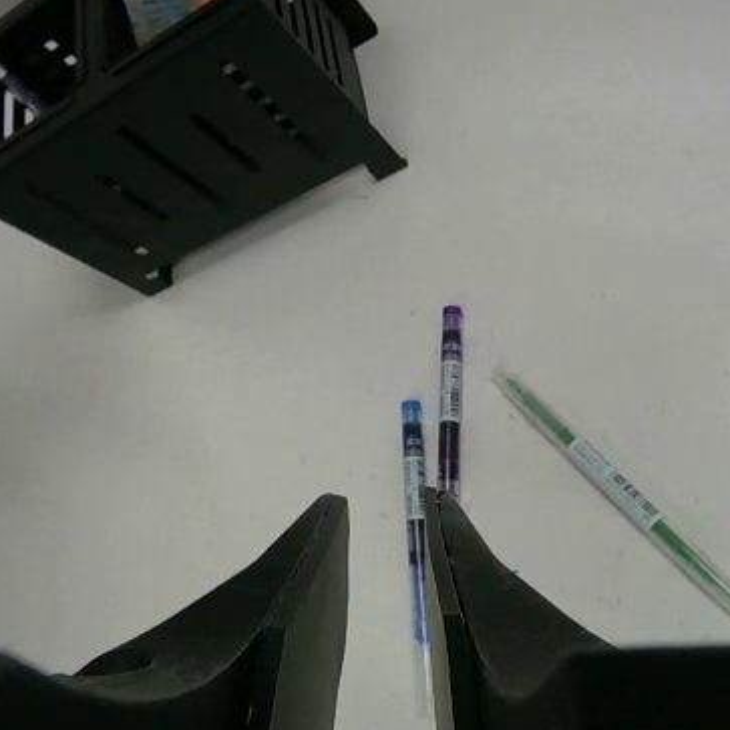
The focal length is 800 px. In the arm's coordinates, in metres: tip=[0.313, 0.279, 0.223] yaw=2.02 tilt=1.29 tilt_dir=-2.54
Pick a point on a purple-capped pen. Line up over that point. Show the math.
Purple-capped pen: at (453, 318)
Spot straight below the gripper: (638, 620)
Offset right in the picture ~ -0.071 m
Offset up in the picture ~ 0.145 m
Picture right, in the arm's axes = (cos(yaw), sin(yaw)) = (cos(2.02), sin(2.02)) = (-0.434, 0.901)
Picture up, in the arm's axes = (-sin(yaw), cos(yaw)) = (-0.901, -0.434)
Move = offset right * picture right + offset up * picture up = -0.071 * (-0.434, 0.901) + 0.145 * (-0.901, -0.434) = (-0.100, -0.127) m
New position = tip + move = (0.313, 0.279) + (-0.100, -0.127) = (0.213, 0.152) m
Distance to move = sqrt((-0.100)**2 + (-0.127)**2) = 0.162 m
Lined up before the move (within 0.02 m)? 0.162 >= 0.02, so no
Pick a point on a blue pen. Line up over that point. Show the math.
Blue pen: at (413, 411)
Spot straight below the gripper: (638, 620)
Offset right in the picture ~ -0.095 m
Offset up in the picture ~ 0.103 m
Picture right, in the arm's axes = (cos(yaw), sin(yaw)) = (cos(2.02), sin(2.02)) = (-0.434, 0.901)
Picture up, in the arm's axes = (-sin(yaw), cos(yaw)) = (-0.901, -0.434)
Move = offset right * picture right + offset up * picture up = -0.095 * (-0.434, 0.901) + 0.103 * (-0.901, -0.434) = (-0.052, -0.130) m
New position = tip + move = (0.313, 0.279) + (-0.052, -0.130) = (0.261, 0.149) m
Distance to move = sqrt((-0.052)**2 + (-0.130)**2) = 0.140 m
Lined up before the move (within 0.02 m)? 0.140 >= 0.02, so no
